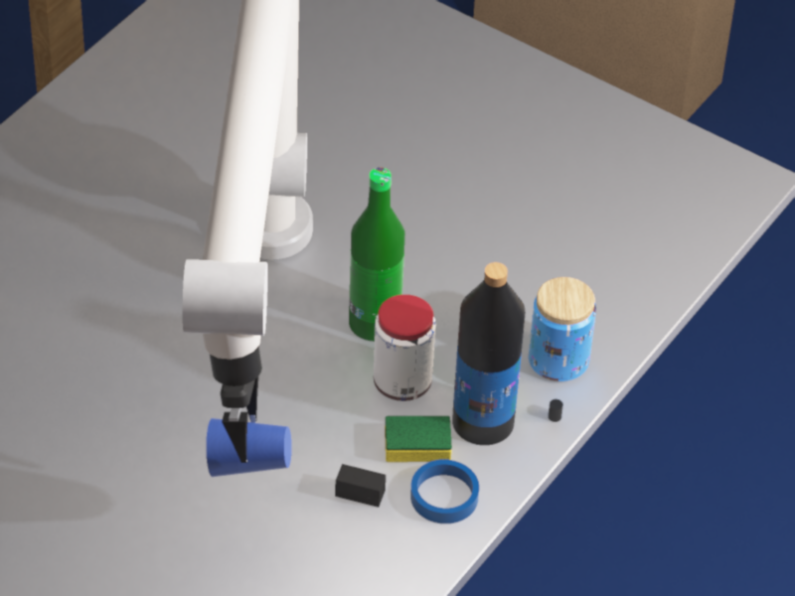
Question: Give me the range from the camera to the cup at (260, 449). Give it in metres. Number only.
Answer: 3.47

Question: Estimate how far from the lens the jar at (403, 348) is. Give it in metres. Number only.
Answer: 3.68

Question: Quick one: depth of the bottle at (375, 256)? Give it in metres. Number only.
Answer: 3.71

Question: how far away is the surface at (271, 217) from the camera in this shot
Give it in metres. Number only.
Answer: 3.91

